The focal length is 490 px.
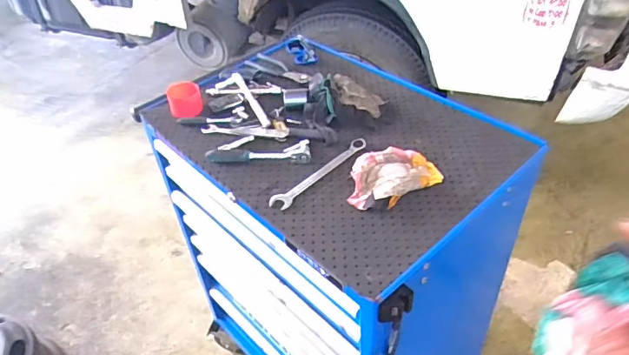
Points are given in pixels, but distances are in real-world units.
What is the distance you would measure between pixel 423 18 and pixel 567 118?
2.009 feet

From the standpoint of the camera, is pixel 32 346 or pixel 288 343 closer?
pixel 288 343

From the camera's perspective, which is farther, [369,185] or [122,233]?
[122,233]

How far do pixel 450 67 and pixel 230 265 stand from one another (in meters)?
1.121

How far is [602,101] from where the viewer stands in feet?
5.273

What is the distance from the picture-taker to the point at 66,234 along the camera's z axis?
2.267 metres

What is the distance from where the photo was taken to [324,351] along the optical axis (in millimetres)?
1094

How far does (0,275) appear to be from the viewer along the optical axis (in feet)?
6.599

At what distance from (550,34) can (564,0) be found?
0.370ft

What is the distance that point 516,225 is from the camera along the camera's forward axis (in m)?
1.011

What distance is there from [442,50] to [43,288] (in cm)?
180.3

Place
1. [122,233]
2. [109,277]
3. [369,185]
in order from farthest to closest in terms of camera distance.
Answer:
[122,233]
[109,277]
[369,185]

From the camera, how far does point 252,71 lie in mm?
1140

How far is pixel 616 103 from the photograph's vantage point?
1.608 m

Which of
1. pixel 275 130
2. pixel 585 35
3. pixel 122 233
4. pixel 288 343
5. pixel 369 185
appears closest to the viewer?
pixel 369 185

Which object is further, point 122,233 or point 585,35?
point 122,233

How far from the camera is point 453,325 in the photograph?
47.62 inches

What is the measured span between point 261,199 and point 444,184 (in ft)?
1.038

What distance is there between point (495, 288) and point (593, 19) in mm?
926

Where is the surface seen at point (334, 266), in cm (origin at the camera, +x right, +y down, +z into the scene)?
(3.0, 13.0, 71.3)

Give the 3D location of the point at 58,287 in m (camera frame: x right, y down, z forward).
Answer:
(-1.023, 0.439, 1.948)

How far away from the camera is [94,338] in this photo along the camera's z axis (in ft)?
5.683

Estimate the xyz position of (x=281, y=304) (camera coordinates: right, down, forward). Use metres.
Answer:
(-0.077, 0.299, 1.146)
